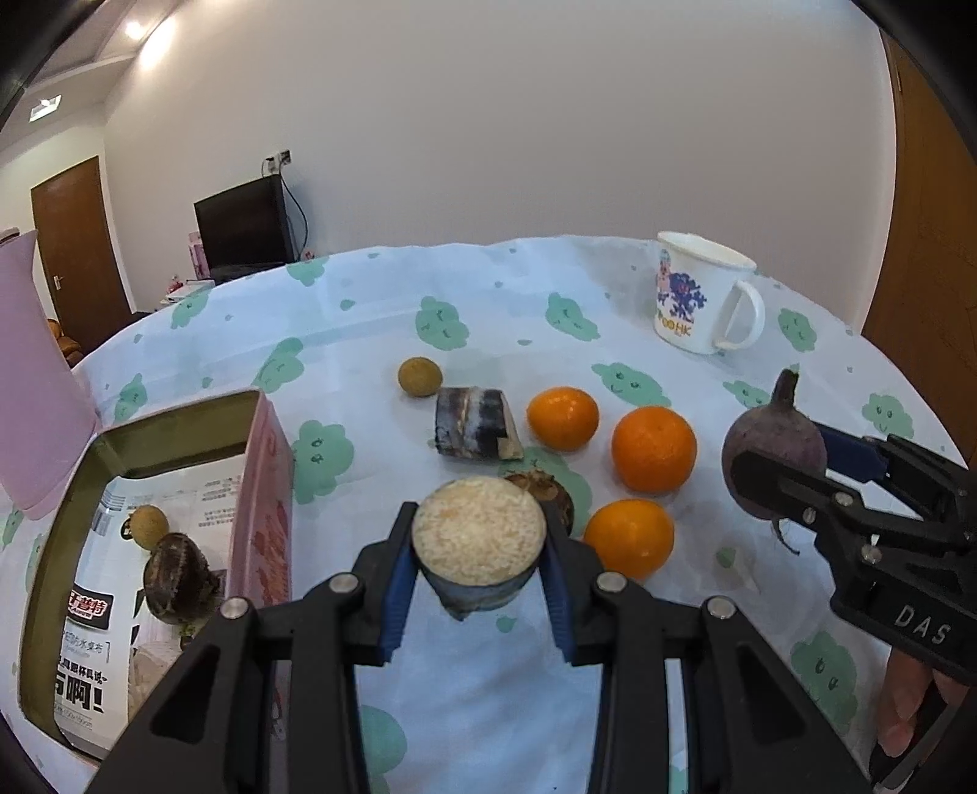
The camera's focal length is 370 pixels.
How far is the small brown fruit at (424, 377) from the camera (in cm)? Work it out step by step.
Actual size ≈ 3.0 cm
Edge pixels: (397, 377), (442, 377)
Apparent size = 442 - 397 = 45 px
Depth = focal length × actual size / apparent size = 370 × 3.0 / 45 = 24.7 cm
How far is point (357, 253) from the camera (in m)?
0.322
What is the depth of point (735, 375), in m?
0.273
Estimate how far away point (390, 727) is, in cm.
9.7
